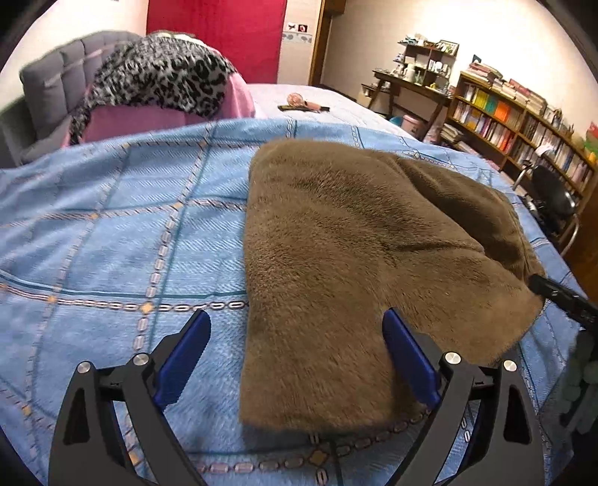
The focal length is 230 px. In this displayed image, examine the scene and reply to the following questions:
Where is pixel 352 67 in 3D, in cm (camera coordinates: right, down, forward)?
(103.5, -329.1, 319.4)

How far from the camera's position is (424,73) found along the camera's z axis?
5.857 feet

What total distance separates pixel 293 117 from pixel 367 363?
119.1 centimetres

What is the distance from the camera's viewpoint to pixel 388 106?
2646mm

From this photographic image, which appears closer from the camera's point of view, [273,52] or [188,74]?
[188,74]

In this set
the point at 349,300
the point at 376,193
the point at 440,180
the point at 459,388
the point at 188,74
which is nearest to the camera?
the point at 459,388

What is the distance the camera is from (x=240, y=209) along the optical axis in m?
0.24

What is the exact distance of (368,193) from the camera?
15.2 cm

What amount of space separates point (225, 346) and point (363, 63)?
4336 millimetres

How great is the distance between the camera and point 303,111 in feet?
3.75

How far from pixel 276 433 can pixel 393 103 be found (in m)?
3.53

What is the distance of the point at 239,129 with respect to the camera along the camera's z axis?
0.31m

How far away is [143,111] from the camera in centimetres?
49.6

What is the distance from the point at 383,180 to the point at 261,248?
105 millimetres

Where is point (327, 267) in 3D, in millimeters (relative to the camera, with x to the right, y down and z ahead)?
(16, 11, 120)

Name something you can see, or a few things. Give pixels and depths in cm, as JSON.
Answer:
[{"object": "blue blanket", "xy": [112, 232], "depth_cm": 18.9}]

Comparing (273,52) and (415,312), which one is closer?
(415,312)

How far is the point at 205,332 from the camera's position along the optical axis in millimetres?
104
